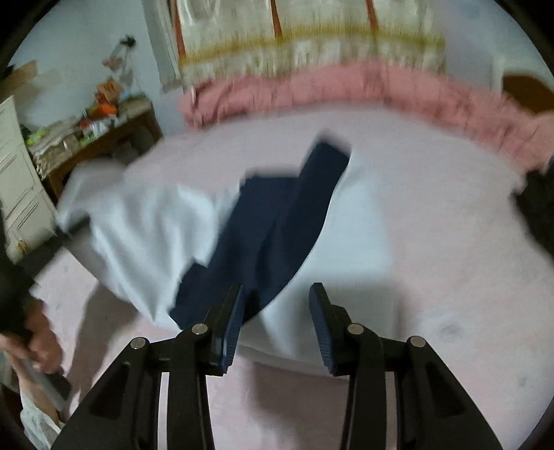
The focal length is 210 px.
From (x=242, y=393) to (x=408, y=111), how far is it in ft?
2.86

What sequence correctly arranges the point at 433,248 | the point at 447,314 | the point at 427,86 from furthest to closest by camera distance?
the point at 427,86 → the point at 433,248 → the point at 447,314

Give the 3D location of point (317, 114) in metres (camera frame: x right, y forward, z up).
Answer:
(0.145, 0.654, 0.417)

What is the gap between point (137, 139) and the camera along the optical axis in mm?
1278

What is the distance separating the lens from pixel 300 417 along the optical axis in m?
0.12

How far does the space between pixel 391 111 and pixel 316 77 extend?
32.4 centimetres

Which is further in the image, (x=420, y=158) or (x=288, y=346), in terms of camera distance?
(x=420, y=158)

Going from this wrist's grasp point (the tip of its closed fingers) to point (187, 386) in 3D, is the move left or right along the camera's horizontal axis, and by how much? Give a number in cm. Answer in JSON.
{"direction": "left", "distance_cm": 2.7}

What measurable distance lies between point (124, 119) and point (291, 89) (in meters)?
1.12

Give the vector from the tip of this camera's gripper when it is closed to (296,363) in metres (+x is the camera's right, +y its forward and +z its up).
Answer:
(0.014, 0.013, -0.063)

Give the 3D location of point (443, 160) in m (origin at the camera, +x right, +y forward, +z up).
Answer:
(0.352, 0.327, 0.156)

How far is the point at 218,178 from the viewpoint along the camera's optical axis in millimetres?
414

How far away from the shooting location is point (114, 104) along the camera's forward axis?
99.1 centimetres

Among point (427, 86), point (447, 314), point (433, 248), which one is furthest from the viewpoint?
point (427, 86)

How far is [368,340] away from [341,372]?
0.02 m

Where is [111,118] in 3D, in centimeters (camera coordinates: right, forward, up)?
(-111.3, 95.9, 77.9)

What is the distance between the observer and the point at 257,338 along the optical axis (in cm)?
13.1

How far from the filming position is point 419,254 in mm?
196

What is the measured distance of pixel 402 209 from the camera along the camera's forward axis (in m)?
0.25

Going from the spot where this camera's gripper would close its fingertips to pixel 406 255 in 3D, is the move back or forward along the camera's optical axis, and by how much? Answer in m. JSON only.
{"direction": "forward", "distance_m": 0.070}

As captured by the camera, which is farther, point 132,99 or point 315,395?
point 132,99

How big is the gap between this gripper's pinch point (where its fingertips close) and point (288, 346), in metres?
0.04

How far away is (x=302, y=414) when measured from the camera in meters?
0.12

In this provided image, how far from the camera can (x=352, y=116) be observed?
592 millimetres

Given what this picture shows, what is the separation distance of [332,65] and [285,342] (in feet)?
3.28

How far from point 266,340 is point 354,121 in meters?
0.63

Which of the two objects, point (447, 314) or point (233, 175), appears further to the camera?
point (233, 175)
